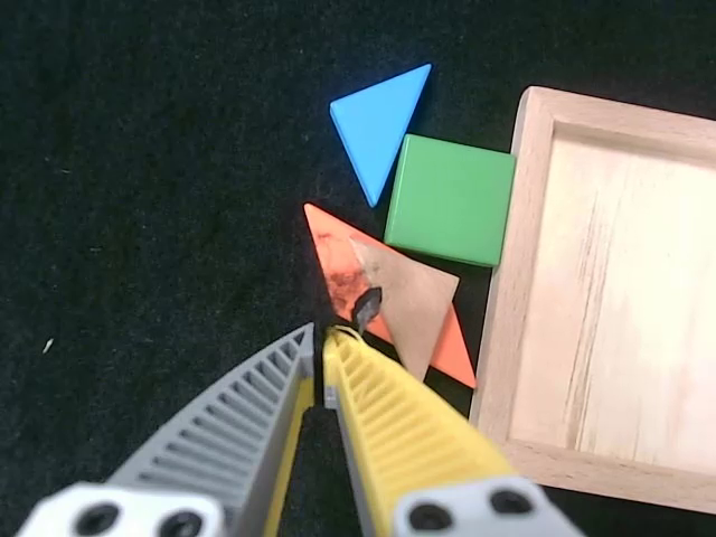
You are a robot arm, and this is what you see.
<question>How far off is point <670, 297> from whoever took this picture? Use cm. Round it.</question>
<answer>~16cm</answer>
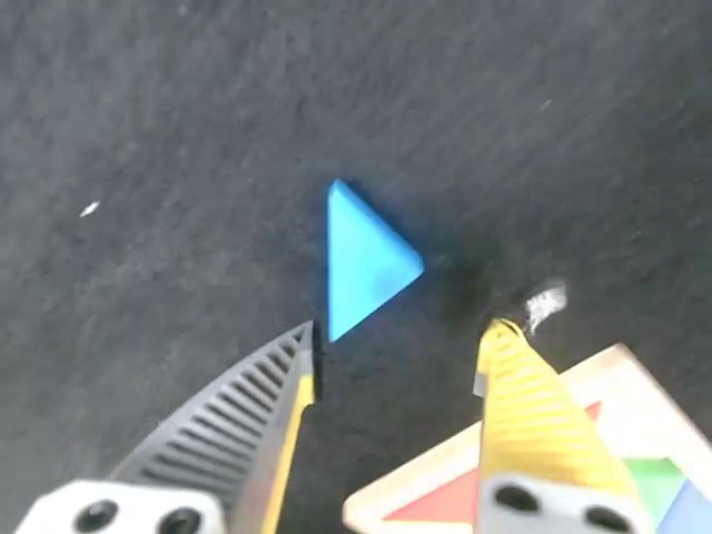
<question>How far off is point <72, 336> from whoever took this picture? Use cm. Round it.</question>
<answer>~17cm</answer>
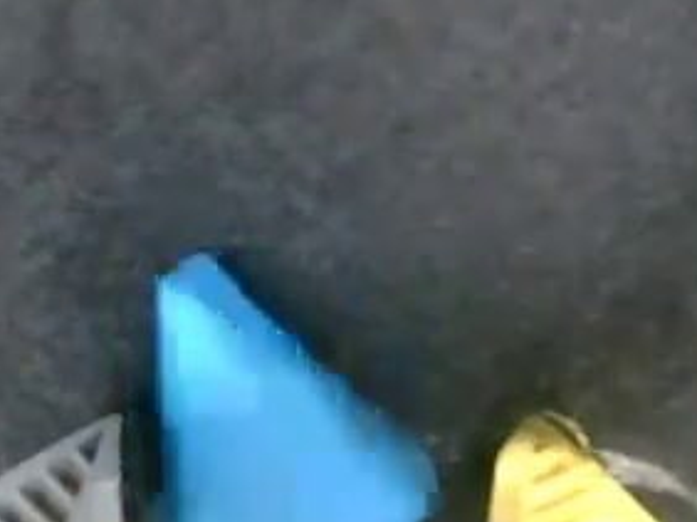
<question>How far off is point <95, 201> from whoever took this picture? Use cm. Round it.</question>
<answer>~10cm</answer>
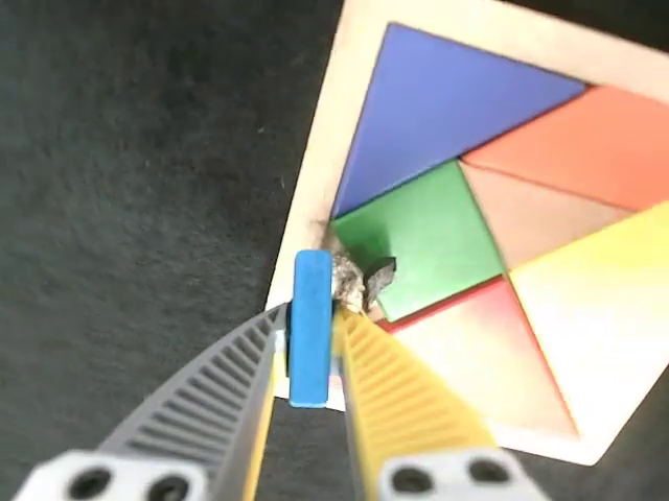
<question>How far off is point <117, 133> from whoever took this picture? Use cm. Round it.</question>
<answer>~12cm</answer>
